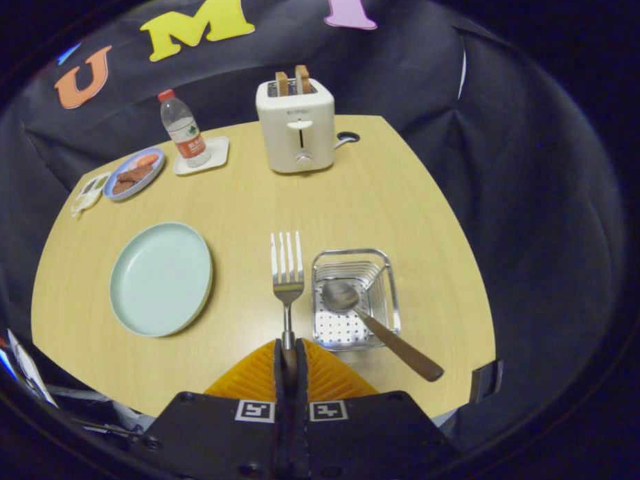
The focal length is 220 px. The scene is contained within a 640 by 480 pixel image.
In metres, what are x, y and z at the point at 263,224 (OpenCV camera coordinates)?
(-0.089, -0.029, 0.346)

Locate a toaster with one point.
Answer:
(296, 127)

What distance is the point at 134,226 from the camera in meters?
0.337

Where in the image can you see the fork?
(287,272)

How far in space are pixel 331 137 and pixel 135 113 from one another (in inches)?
27.72

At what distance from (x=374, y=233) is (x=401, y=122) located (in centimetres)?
64.1

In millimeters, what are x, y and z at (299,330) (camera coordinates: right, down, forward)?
(-23, 129, 257)

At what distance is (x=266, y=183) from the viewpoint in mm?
394

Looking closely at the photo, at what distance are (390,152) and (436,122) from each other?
46.5 cm

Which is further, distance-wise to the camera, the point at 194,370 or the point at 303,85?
the point at 303,85

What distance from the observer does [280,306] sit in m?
0.275

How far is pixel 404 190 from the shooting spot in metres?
0.393

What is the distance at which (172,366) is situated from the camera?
0.208 metres

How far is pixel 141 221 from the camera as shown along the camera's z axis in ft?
1.126

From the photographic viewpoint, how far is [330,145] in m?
0.358

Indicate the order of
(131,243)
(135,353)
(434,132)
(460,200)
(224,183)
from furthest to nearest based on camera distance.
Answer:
(460,200) > (434,132) > (224,183) > (131,243) > (135,353)

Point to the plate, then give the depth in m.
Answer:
[161, 279], 0.278 m

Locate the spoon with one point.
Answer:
[372,322]

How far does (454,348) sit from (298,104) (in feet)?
1.499

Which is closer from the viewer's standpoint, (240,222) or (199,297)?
(199,297)

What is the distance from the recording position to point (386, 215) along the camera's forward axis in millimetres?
361

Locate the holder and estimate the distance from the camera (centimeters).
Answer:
(332, 328), 25.1 centimeters
